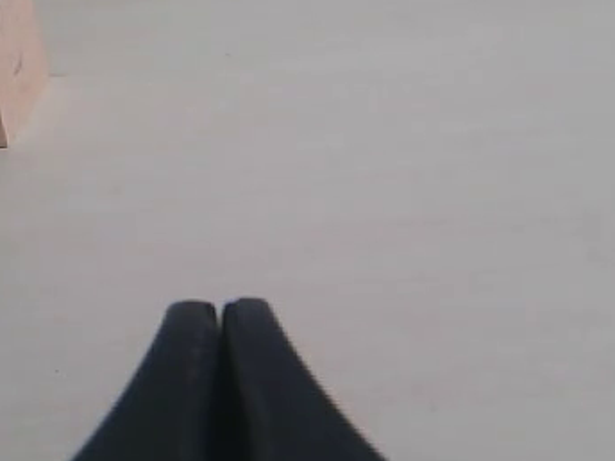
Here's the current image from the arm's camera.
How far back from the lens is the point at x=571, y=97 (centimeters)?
50.3
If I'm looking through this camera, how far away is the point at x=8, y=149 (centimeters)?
47.3
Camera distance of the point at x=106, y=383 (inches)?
13.7
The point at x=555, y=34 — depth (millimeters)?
560
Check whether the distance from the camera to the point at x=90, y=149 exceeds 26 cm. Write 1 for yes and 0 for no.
1
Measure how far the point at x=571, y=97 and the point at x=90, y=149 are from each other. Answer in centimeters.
26.7
